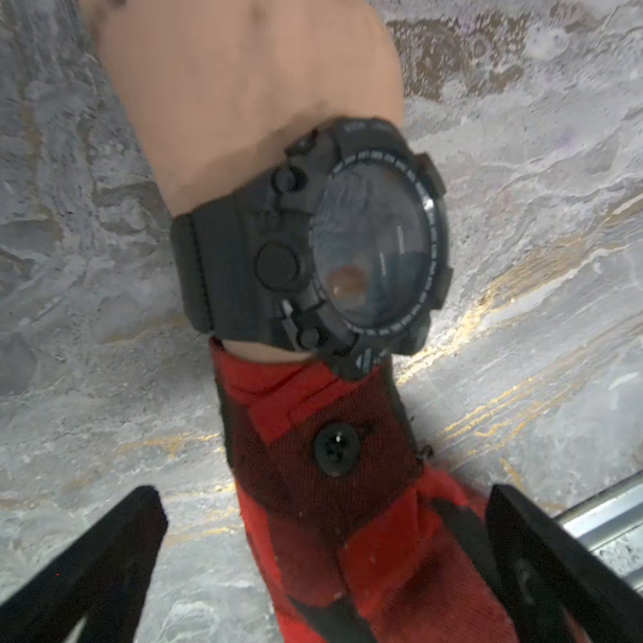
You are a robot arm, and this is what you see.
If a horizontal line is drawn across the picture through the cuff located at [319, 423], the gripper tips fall below it.
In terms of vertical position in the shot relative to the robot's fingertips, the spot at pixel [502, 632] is further down.
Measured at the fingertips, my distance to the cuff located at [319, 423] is 2 centimetres.
